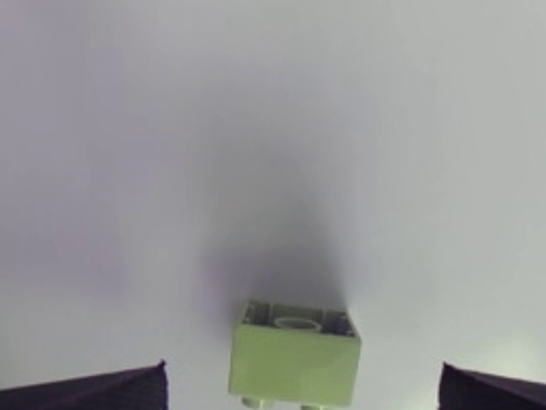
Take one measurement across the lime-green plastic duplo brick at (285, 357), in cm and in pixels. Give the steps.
Physical span ≈ 3.1 cm
Opposite edges: (234, 350), (356, 367)
Apparent span = √((356 - 234)² + (367 - 350)²) = 123 px
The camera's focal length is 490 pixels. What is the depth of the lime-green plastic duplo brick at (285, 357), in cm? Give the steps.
Depth = focal length × physical span / apparent span = 490 × 3.1 / 123 = 12.3 cm
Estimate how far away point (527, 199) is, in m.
0.147
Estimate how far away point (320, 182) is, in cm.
14.4
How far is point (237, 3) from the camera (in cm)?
13.7
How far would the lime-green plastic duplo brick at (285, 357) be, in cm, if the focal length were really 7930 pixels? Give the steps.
Depth = focal length × physical span / apparent span = 7930 × 3.1 / 123 = 199.9 cm
